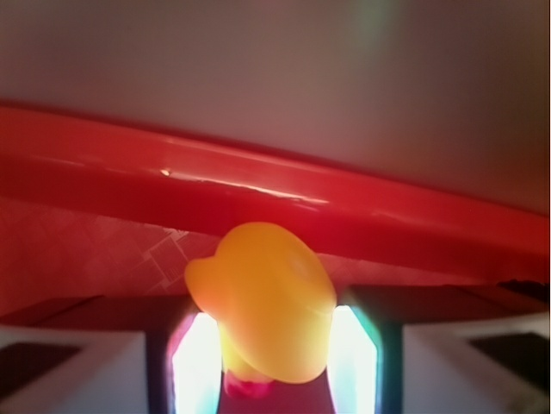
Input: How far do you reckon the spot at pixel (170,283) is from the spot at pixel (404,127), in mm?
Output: 86
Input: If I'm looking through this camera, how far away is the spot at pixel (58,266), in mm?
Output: 69
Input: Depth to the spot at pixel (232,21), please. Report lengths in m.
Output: 0.087
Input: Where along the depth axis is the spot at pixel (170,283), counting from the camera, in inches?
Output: 2.9
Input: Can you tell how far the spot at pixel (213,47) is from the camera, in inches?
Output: 3.3
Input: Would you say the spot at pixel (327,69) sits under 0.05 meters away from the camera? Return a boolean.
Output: false
